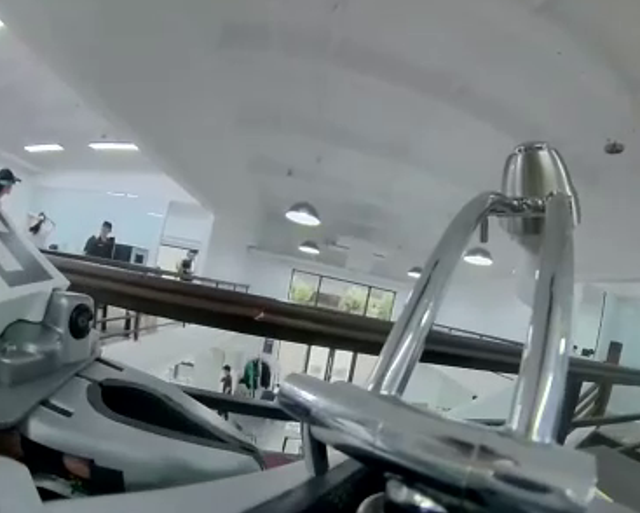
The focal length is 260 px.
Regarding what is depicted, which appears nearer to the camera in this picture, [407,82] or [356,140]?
[407,82]

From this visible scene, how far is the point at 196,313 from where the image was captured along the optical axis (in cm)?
53.6

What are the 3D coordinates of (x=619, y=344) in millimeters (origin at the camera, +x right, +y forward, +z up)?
(3779, 1875, -908)

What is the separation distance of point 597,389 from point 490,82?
13.181 ft

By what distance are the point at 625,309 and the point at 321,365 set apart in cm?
798.2

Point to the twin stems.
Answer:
(541, 309)

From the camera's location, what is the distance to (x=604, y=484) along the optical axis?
223 millimetres

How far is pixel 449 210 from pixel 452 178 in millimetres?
1172

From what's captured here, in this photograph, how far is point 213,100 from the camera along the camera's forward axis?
3447 mm

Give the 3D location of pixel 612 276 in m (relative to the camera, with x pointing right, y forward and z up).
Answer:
(4.137, 2.375, -0.022)

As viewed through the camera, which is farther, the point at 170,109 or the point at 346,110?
the point at 346,110

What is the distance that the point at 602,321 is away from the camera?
3065 mm

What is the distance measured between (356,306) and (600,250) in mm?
6146

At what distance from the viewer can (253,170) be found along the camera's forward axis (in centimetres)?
548.1

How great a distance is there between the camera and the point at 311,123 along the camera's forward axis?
12.952 ft

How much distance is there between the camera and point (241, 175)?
5.340 meters

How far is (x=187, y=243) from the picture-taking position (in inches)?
228.99

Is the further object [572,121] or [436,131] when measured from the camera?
[436,131]
